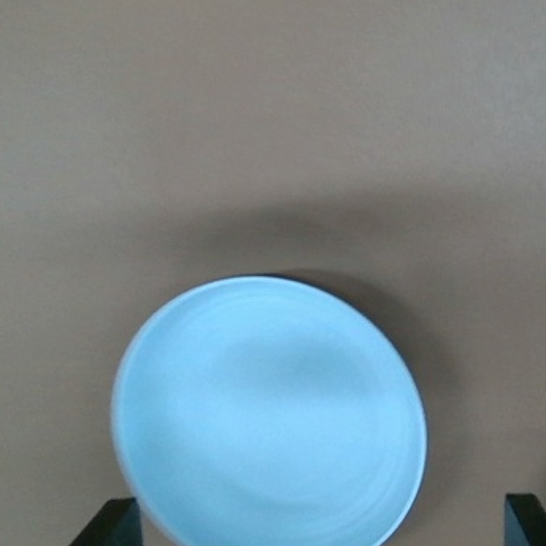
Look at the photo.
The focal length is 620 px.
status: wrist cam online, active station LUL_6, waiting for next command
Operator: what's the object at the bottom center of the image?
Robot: a light blue plate
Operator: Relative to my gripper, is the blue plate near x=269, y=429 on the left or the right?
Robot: From what I can see, left.
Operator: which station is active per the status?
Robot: LUL_6
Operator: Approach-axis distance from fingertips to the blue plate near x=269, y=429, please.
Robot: Estimated 24.0 cm.
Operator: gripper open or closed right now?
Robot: It's open, with the two fingers well apart.
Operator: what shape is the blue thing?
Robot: round, slightly oval
